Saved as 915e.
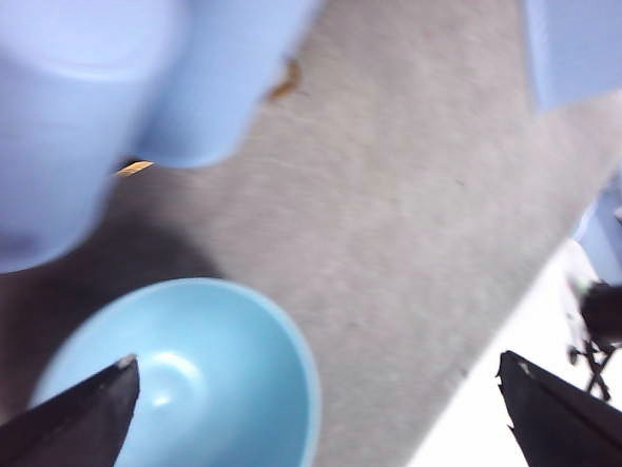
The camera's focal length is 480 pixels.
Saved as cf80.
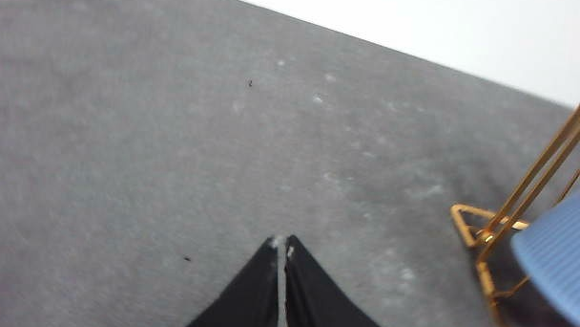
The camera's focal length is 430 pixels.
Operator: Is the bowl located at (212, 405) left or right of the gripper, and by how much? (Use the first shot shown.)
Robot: Left by 57 millimetres
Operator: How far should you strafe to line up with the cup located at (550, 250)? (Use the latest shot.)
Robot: Right by 162 millimetres
